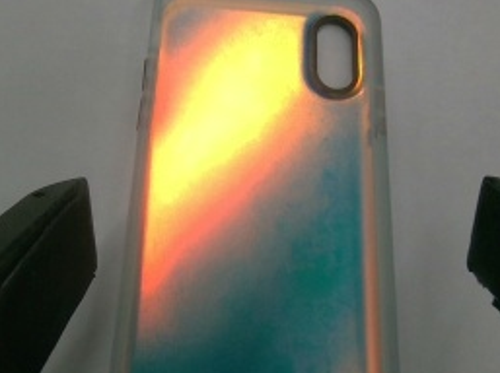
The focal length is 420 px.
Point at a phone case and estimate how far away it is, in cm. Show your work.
Position in the image: (263, 228)
Edges: (133, 187), (388, 187)
Size in the image = 388 - 133 = 255 px
Physical size ≈ 8.1 cm
Distance = focal length * physical size / size in the image = 420 * 8.1 / 255 = 13.3 cm
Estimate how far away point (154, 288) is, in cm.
12.1
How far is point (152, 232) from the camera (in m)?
0.124
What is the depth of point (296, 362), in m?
0.119
